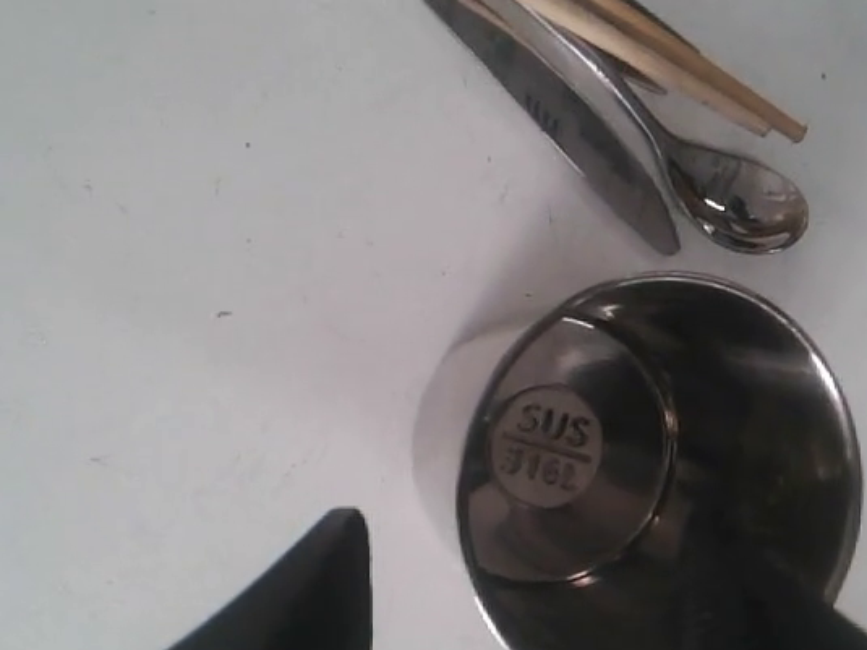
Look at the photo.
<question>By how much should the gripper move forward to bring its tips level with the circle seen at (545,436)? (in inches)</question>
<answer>Close to 4.0 in.</answer>
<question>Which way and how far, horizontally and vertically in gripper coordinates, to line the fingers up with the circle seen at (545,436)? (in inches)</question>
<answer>You'd move 0.3 in to the right and 1.1 in down.</answer>
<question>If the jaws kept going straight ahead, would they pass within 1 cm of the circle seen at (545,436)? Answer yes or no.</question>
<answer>no</answer>
